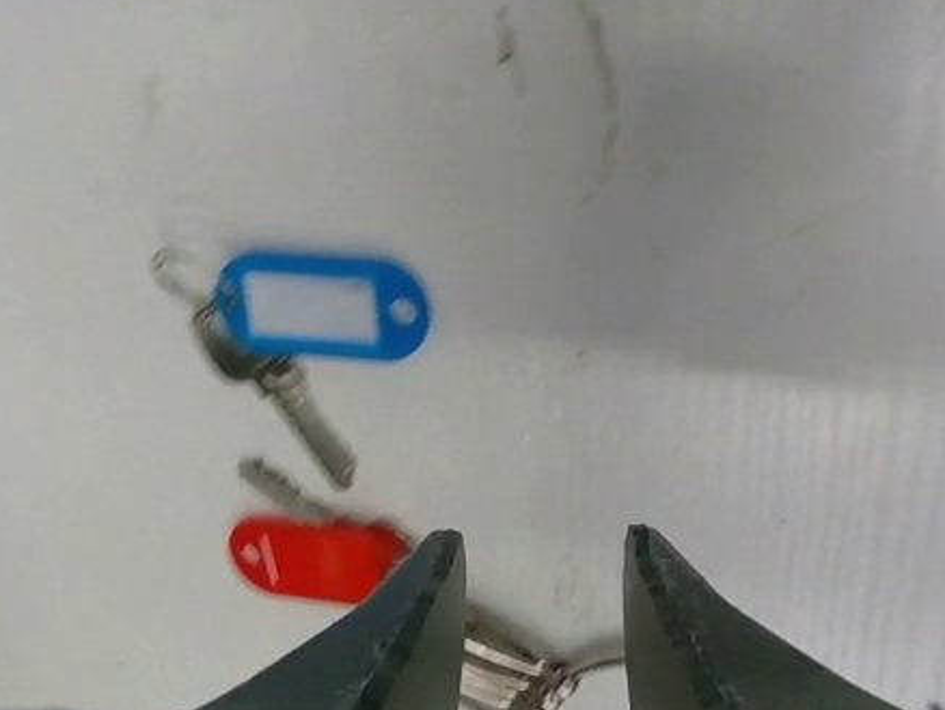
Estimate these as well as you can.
The correct sideways move for the gripper to avoid the blue-tagged key at pixel column 329, row 305 is to the right.
The red key at pixel column 329, row 562 is the target; the vertical direction the blue-tagged key at pixel column 329, row 305 needs to travel in the image is down.
to line up with the gripper, the red key at pixel column 329, row 562 should go in the frame to the right.
